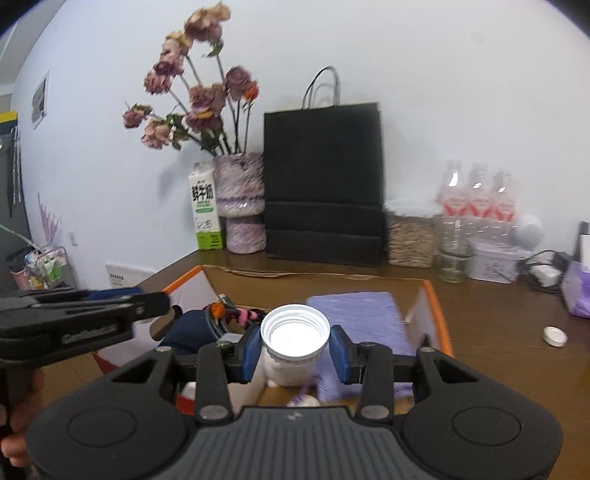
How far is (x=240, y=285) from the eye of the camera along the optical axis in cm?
40.8

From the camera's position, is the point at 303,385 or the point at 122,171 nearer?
the point at 303,385

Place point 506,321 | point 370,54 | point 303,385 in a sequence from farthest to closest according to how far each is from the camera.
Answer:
point 370,54 > point 506,321 > point 303,385

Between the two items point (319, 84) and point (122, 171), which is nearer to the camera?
point (319, 84)

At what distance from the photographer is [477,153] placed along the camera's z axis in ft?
1.57

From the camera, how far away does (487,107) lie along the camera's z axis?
0.42 metres

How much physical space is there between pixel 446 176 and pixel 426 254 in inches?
7.20

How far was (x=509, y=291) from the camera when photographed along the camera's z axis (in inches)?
15.90

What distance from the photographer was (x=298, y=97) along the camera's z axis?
577 millimetres

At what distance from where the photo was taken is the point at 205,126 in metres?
0.49

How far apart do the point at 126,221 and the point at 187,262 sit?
577 millimetres

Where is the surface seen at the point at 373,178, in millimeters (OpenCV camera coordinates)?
(147, -167, 489)

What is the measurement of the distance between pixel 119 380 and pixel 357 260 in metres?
0.53

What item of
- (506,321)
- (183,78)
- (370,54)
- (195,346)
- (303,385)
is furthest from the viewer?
(183,78)

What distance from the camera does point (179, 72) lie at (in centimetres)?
41.9

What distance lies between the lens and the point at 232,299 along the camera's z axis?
42.3 centimetres

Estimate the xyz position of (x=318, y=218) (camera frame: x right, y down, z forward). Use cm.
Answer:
(4.7, -9.9, 56.4)

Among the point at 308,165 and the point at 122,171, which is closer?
the point at 308,165

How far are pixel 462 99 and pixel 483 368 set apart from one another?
1.797 feet

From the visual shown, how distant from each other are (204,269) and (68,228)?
149.0 cm

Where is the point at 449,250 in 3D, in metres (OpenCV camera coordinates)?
(0.299, -0.032, 0.474)

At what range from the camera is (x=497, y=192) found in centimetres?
46.8

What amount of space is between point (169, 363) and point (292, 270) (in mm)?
494
